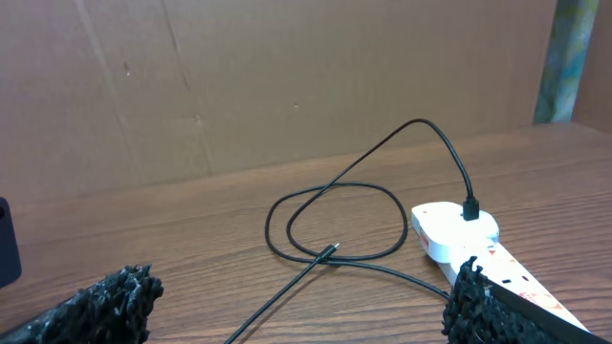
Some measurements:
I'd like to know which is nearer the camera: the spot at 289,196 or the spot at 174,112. spot at 289,196
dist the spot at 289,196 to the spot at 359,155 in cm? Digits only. 19.0
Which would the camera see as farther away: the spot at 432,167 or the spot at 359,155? spot at 359,155
